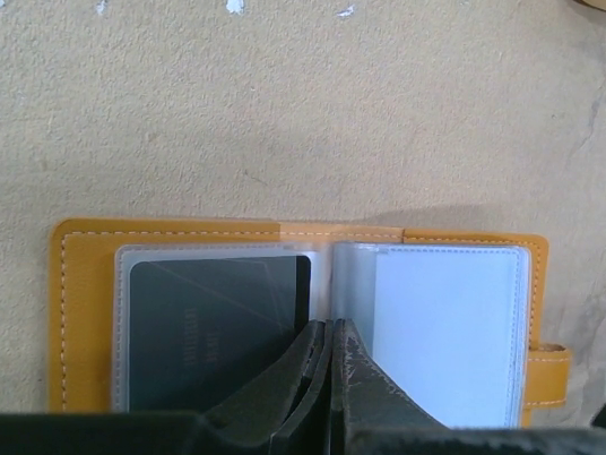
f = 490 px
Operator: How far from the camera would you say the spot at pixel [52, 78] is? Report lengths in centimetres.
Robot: 11.5 cm.
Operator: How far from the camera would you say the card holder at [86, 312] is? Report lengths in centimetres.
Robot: 11.7 cm.
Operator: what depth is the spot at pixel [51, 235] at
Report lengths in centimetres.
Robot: 11.6 cm.
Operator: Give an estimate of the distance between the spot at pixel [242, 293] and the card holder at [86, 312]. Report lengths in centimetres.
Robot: 3.8 cm.
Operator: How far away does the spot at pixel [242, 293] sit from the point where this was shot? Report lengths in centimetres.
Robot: 13.5 cm.
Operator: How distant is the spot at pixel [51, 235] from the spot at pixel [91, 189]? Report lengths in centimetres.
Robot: 1.3 cm.
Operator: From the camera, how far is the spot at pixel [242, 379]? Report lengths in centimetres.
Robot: 13.8 cm.
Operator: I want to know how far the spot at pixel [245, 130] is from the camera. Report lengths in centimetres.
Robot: 13.8 cm.
